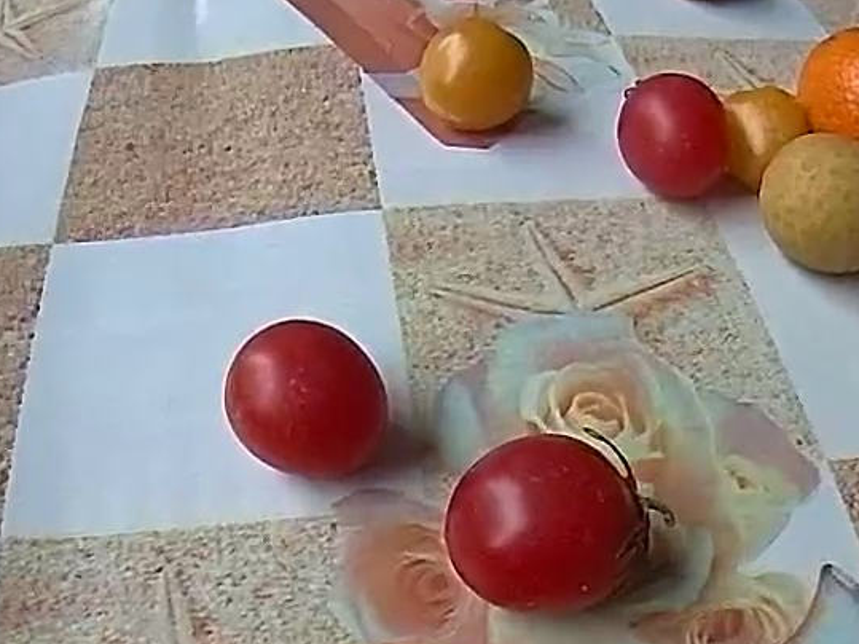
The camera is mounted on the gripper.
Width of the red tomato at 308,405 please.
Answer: 2.3 centimetres.
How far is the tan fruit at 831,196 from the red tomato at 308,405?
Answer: 9.7 centimetres.
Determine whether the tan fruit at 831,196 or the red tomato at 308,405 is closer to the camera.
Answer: The red tomato.
